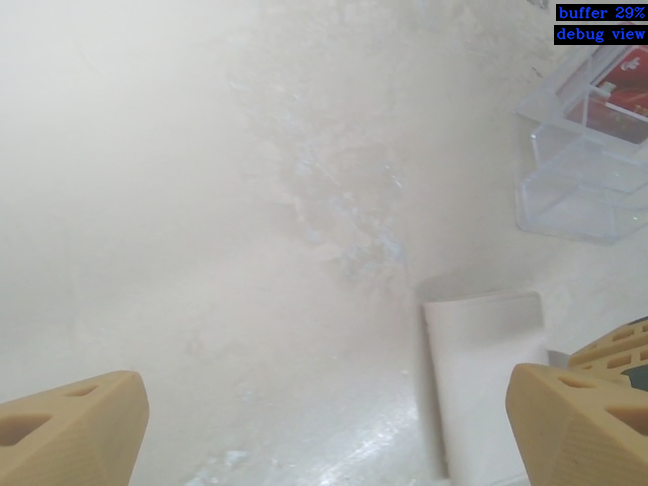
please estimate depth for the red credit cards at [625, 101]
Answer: ~27.0 cm
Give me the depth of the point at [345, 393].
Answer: ~21.4 cm
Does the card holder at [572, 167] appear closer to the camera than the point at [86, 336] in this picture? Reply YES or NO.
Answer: NO
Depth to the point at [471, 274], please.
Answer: ~26.2 cm
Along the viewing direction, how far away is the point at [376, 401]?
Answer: ~22.0 cm
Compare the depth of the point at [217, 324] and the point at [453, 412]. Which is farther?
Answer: the point at [453, 412]
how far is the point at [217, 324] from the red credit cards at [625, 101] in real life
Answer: ~30.5 cm
